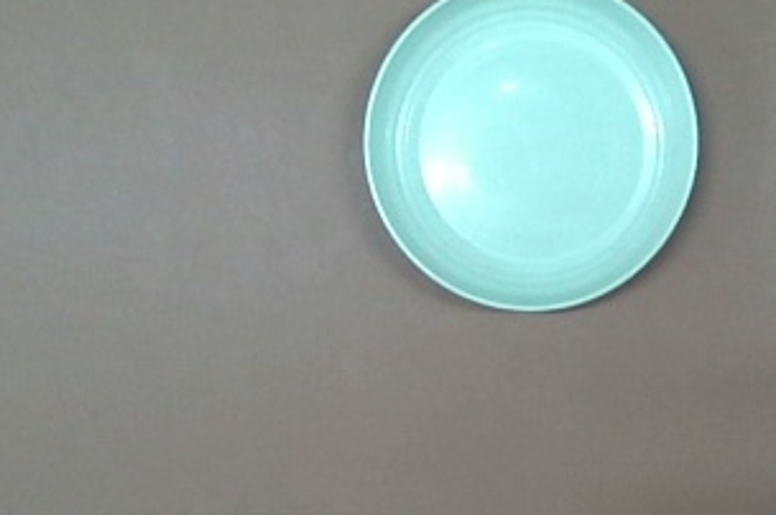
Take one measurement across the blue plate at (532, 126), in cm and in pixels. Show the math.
Physical size ≈ 19.8 cm
Edges: (366, 142), (695, 142)
Apparent size = 695 − 366 = 329 px
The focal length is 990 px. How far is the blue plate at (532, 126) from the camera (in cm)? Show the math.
Depth = focal length × physical size / apparent size = 990 × 19.8 / 329 = 59.6 cm
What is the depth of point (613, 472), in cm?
64.1
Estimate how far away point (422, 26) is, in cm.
58.5
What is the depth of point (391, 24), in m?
0.61
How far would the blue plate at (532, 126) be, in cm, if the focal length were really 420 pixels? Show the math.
Depth = focal length × physical size / apparent size = 420 × 19.8 / 329 = 25.3 cm
